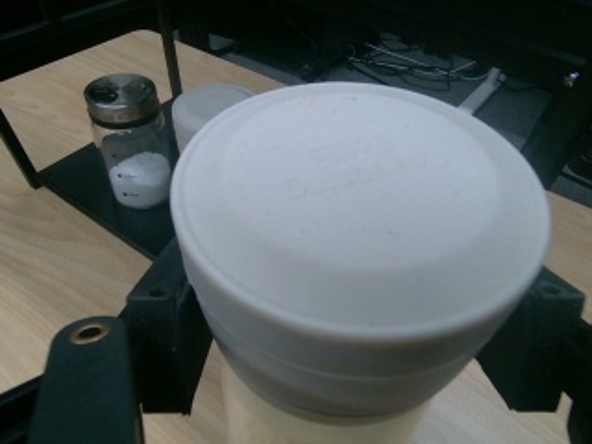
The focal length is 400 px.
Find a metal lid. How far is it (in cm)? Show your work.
Pixel: (121, 95)
Edges: (86, 100), (158, 100)
Size in pixels = 158 - 86 = 72 px
Real size: about 5.3 cm
Distance = focal length * real size / size in pixels = 400 * 5.3 / 72 = 29.4 cm
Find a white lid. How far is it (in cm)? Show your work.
Pixel: (361, 217)
Edges: (172, 210), (546, 210)
Size in pixels = 546 - 172 = 374 px
Real size: about 5.8 cm
Distance = focal length * real size / size in pixels = 400 * 5.8 / 374 = 6.2 cm
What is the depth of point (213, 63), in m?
0.606
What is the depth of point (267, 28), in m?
1.909
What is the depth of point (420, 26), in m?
0.282
